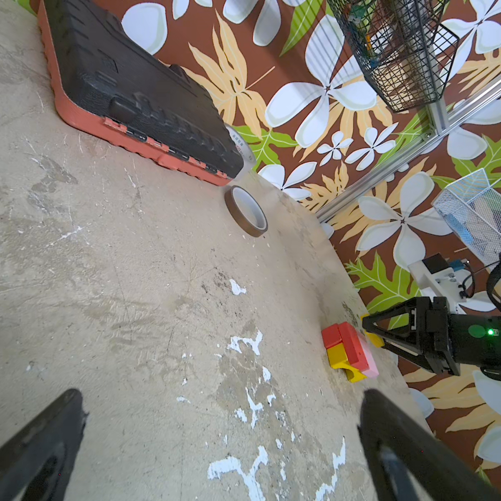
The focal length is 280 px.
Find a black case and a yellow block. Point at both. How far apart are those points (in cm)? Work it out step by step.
Black case: pixel (116, 80), depth: about 28.5 cm
Yellow block: pixel (338, 359), depth: about 41.8 cm
Offset in the image plane: about 42.1 cm
Depth offset = 41.8 - 28.5 = 13.3 cm
Distance = sqrt(offset in the image plane^2 + depth offset^2) = sqrt(42.1^2 + 13.3^2) = 44.2 cm
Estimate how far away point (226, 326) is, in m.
0.299
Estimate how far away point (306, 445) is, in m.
0.292
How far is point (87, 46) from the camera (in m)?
0.281
